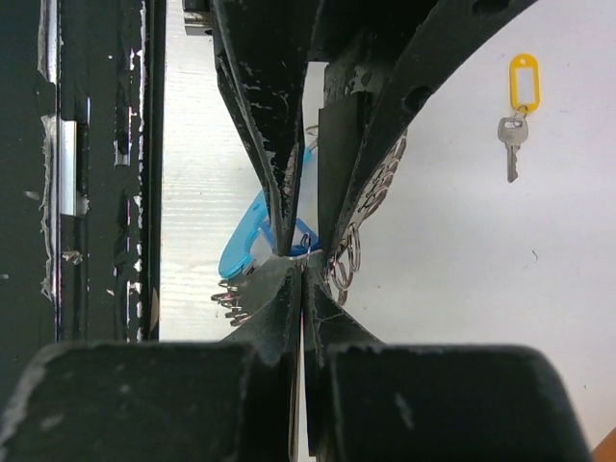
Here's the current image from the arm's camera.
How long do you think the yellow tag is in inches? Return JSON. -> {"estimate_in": 1.9}
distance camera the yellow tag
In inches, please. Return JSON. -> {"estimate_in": 12.0}
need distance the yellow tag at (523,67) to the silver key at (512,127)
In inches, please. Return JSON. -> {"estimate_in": 1.9}
